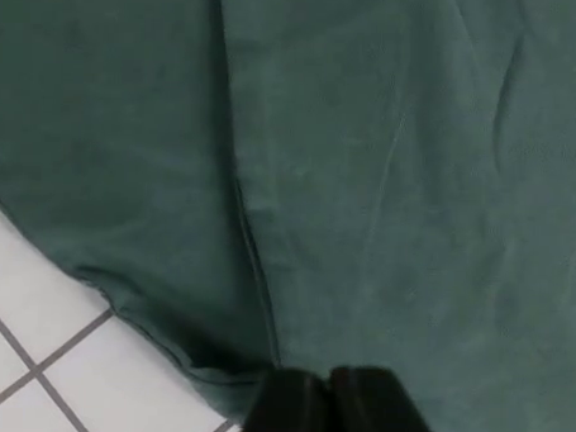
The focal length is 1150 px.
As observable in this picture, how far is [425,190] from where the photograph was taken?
1.188 ft

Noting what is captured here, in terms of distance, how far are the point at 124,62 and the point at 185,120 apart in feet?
0.088

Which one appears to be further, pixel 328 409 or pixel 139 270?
pixel 139 270

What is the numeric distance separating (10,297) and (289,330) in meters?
0.086

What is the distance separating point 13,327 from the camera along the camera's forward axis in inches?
13.88

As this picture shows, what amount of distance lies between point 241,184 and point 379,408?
254mm

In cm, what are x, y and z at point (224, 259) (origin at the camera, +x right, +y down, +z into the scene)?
(-1.9, 1.3, 35.3)

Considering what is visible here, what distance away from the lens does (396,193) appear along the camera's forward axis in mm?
361

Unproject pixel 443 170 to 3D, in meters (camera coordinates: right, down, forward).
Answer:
(0.049, -0.014, 0.363)

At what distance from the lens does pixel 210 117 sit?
0.358 m

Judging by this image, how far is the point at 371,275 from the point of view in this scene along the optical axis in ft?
1.171

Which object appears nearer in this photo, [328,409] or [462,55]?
[328,409]

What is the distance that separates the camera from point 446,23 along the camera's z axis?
36.8 cm

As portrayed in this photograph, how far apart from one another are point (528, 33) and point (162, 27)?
118 millimetres

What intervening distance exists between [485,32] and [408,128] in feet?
0.135

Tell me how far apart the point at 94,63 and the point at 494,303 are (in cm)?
14.6

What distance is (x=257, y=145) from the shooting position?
358 mm

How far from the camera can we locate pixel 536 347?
0.361 metres

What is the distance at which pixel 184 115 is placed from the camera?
0.358 m

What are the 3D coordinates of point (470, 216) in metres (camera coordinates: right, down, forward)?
(0.058, 0.000, 0.363)

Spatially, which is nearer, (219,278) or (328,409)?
(328,409)
